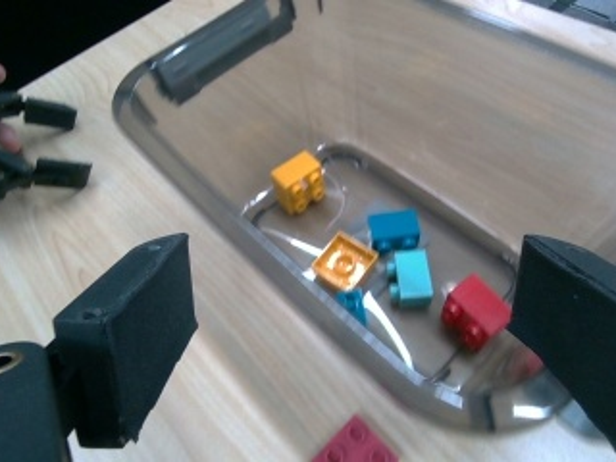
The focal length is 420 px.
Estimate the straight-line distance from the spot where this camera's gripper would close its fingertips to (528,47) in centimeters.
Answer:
15.0

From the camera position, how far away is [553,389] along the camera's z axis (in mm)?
114

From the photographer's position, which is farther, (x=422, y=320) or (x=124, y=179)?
(x=124, y=179)

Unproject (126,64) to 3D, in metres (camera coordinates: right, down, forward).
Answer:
(-0.195, -0.179, 0.451)

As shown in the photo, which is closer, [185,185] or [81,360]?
[81,360]

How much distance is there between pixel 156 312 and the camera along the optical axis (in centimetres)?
7.8

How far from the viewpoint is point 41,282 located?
1.039 feet

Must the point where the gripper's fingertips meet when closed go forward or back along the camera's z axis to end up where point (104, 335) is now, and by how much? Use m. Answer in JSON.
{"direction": "back", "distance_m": 0.049}

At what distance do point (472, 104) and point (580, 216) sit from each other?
0.275ft

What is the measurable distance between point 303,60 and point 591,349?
25.7 cm

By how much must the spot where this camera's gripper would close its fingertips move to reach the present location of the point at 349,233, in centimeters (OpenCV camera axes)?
(1.8, -0.4, 18.3)

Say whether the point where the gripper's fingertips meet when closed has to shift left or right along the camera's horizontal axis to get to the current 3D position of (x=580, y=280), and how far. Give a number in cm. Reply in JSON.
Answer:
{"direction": "right", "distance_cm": 3.7}

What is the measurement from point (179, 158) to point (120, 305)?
0.12 m

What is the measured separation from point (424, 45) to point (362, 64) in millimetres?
54

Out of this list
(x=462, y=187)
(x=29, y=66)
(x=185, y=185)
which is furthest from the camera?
(x=29, y=66)

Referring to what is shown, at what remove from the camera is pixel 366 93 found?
29.2 centimetres

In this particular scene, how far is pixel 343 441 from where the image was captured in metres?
0.22

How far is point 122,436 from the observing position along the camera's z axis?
0.07 meters

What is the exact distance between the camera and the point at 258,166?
314mm

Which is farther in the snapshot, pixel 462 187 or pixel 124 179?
pixel 124 179

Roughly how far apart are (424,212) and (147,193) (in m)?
0.22

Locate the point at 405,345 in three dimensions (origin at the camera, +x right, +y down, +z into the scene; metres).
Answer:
(0.058, 0.068, 0.249)

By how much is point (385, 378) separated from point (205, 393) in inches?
6.60

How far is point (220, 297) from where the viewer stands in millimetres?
287

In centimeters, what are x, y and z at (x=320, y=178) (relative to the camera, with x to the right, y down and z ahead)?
(0.9, -3.8, 29.7)

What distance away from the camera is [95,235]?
332 mm

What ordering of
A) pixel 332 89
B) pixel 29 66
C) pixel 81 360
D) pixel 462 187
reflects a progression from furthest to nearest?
pixel 29 66, pixel 332 89, pixel 462 187, pixel 81 360
